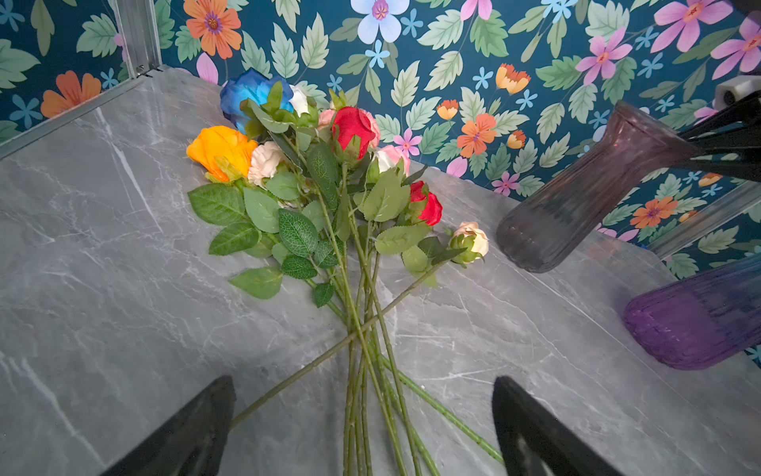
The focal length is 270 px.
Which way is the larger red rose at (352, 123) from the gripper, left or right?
left
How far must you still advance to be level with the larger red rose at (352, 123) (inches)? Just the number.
10.4
